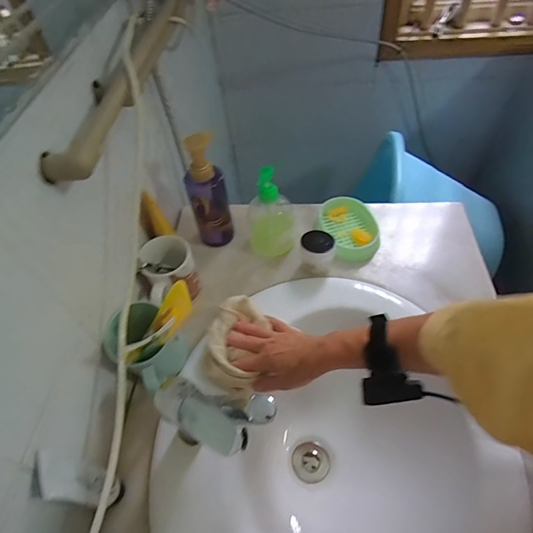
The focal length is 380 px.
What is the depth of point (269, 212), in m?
0.596
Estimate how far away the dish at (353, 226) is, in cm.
69.5
